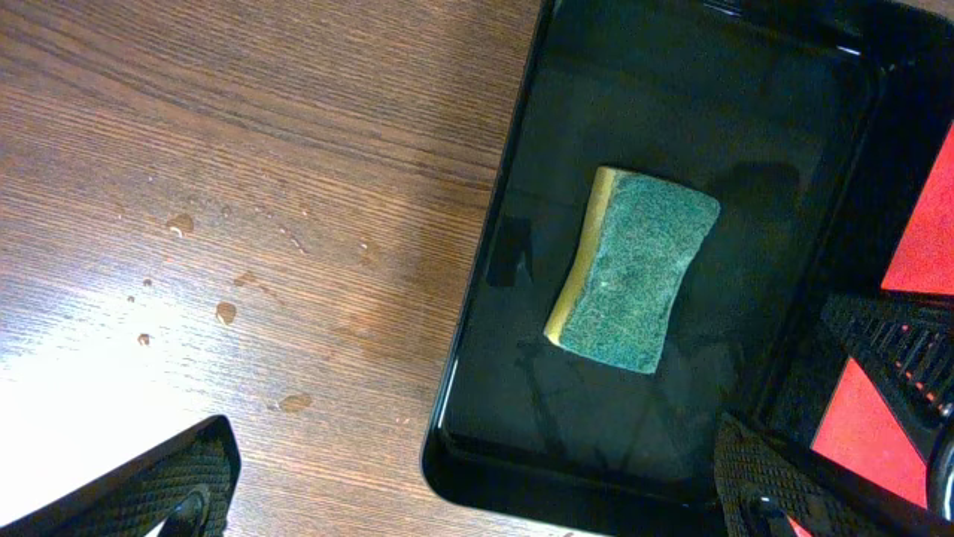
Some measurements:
Q1. need width of the green sponge
Use inches.
A1. Just about 2.0 inches.

Q2. What length does the green sponge have? Use inches.
A2. About 3.6 inches.

